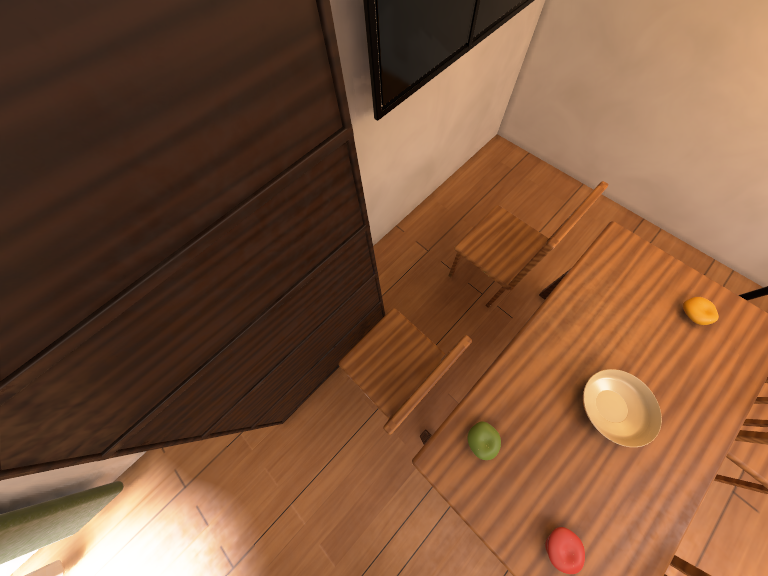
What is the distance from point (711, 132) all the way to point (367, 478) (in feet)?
9.286

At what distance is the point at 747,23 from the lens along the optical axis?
1303mm

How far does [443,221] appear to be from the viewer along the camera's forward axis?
2.300 meters

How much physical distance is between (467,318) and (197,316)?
169.6 centimetres

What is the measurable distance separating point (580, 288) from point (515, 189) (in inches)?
55.81

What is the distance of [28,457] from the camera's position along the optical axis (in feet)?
1.817

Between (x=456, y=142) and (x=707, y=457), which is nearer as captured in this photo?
(x=707, y=457)

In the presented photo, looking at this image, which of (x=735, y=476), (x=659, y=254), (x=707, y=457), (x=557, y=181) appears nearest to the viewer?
(x=707, y=457)

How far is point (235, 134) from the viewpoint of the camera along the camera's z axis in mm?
441

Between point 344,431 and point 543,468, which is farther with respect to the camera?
point 344,431

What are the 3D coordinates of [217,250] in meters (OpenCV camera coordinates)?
(-0.330, -0.074, 0.560)

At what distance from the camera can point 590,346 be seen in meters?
1.160

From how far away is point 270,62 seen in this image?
16.16 inches

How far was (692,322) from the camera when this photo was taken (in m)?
1.173

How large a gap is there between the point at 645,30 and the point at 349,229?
81.38 inches

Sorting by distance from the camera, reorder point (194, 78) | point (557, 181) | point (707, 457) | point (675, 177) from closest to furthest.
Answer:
point (194, 78) → point (707, 457) → point (675, 177) → point (557, 181)

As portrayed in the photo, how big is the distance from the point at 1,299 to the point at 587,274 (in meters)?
1.681

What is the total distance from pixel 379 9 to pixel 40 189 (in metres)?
0.977

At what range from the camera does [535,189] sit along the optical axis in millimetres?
2366

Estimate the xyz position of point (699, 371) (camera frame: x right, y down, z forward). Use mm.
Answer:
(1232, 326, 1104)

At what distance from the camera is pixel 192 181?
1.442 feet

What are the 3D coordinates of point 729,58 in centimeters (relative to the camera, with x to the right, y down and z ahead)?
(171.7, -114.1, 140.5)

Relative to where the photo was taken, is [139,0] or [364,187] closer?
[139,0]
